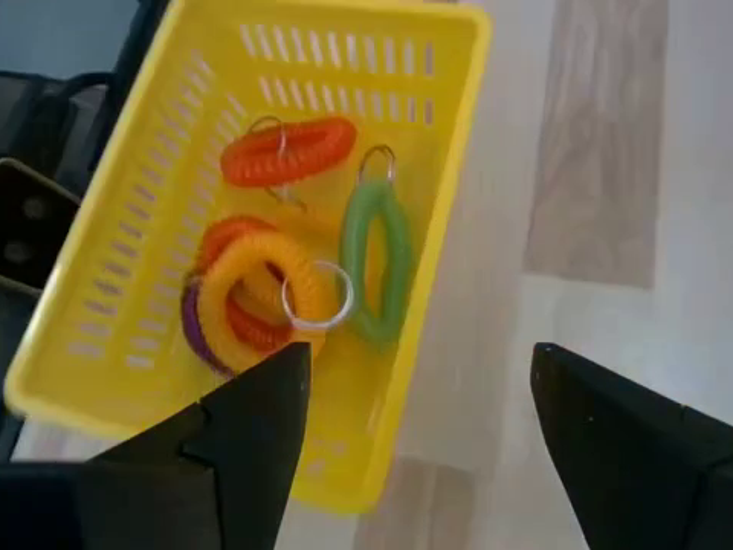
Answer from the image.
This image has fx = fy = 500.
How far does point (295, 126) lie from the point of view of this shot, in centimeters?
Its depth is about 19.7 cm.
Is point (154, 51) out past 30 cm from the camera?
no
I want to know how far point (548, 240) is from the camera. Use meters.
Roughly 0.187 m.
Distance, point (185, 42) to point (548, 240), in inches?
It comes to 6.0 in.
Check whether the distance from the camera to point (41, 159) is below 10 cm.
no
